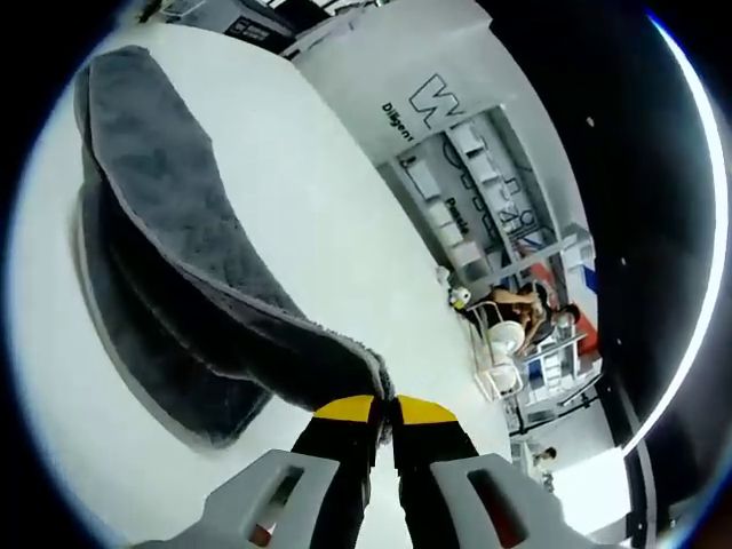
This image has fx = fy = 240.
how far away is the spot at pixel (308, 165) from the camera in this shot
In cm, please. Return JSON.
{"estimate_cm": 46.1}

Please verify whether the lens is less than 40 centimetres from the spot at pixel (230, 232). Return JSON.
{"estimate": true}

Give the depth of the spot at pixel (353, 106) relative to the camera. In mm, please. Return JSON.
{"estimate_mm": 2118}

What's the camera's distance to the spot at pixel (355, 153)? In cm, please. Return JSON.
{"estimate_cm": 80.2}

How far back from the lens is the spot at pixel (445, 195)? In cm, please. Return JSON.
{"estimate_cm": 252.5}

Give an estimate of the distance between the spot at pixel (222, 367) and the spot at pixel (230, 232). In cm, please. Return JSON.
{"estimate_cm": 14.4}

